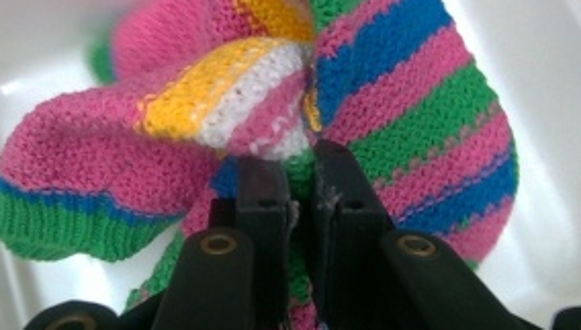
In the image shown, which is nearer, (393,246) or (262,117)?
(393,246)

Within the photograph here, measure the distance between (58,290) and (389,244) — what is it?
16.8cm

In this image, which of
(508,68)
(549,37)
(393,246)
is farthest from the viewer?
(508,68)

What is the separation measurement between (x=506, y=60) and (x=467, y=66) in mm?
117

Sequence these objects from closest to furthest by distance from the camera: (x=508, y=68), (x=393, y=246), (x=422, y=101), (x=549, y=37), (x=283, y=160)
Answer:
(x=393, y=246) → (x=283, y=160) → (x=422, y=101) → (x=549, y=37) → (x=508, y=68)

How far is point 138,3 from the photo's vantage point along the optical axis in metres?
0.190

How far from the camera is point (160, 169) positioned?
0.122 meters

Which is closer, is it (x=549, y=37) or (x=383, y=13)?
(x=383, y=13)

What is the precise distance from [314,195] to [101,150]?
0.064 metres

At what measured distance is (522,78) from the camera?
0.220 meters

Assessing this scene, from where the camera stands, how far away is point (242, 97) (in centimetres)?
9.8

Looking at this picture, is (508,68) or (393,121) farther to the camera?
(508,68)

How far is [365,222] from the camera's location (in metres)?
0.076

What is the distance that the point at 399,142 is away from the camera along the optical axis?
117 mm

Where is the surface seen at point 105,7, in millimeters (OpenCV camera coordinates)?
(-80, -68, 183)

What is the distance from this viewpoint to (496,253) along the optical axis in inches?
8.68

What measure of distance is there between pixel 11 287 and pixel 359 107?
16.9 cm

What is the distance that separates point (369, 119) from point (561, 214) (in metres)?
0.157

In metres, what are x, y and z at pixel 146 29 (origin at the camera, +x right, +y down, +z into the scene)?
(-0.053, -0.049, 0.157)

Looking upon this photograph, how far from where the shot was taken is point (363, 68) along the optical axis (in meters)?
0.110

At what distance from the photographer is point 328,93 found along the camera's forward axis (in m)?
0.103

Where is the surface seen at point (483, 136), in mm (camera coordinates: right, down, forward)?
(50, -8, 122)

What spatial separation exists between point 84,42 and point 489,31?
0.195 metres
